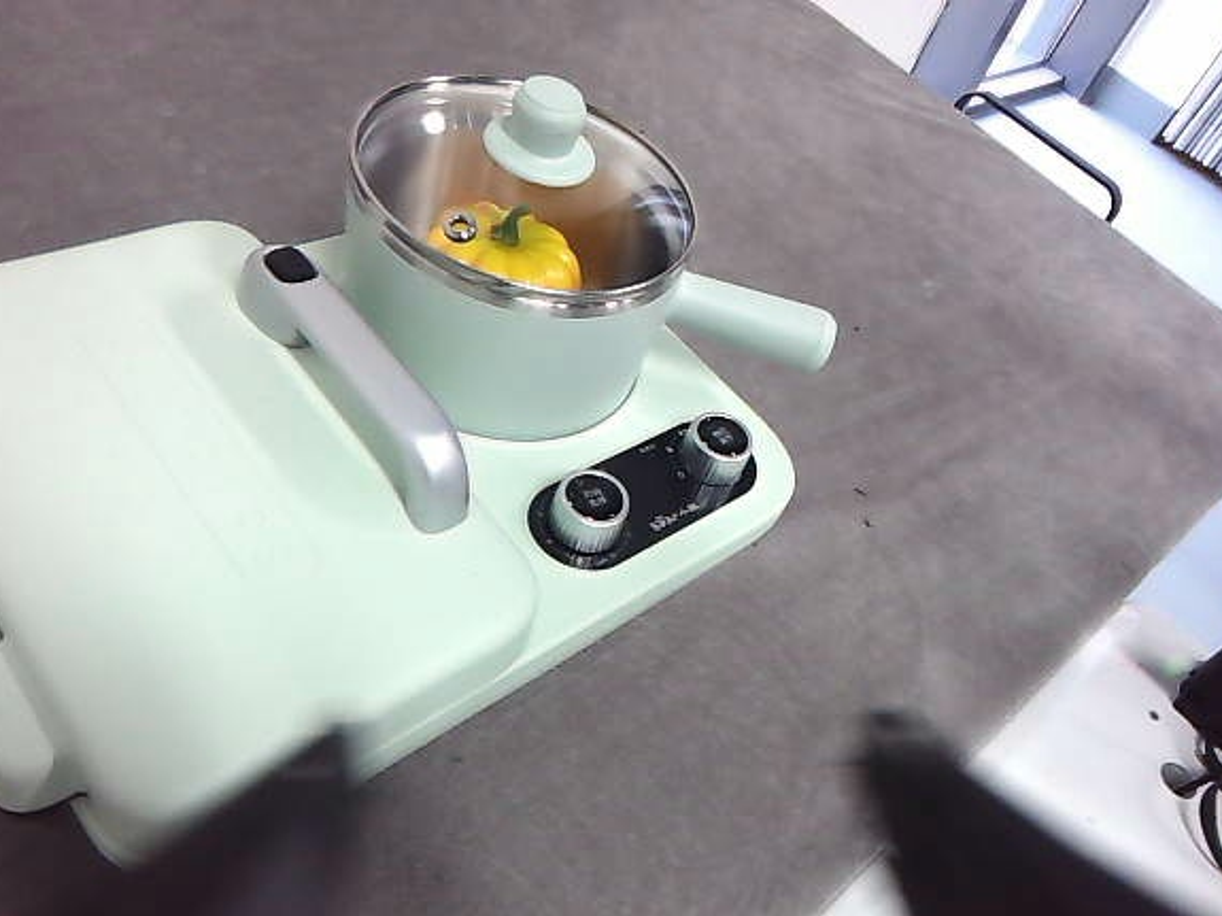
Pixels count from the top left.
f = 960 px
The actual length of the lid seen at (453, 154) is close to 16 centimeters.
